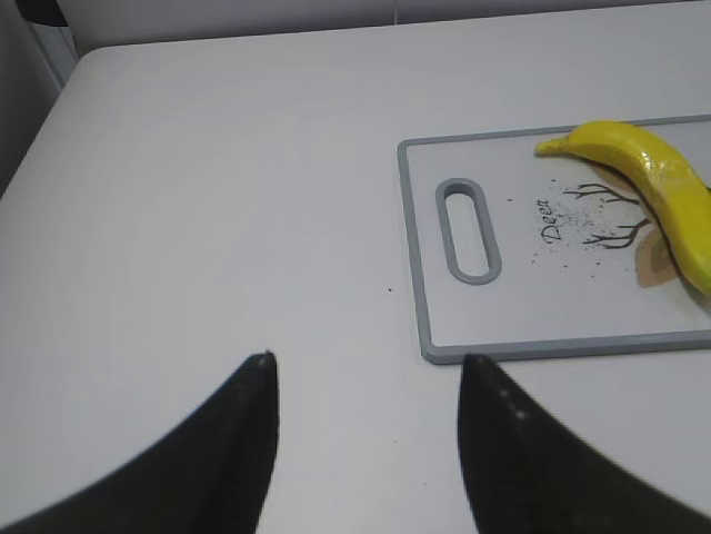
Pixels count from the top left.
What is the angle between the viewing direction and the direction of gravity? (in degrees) 38
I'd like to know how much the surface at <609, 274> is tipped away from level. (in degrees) 1
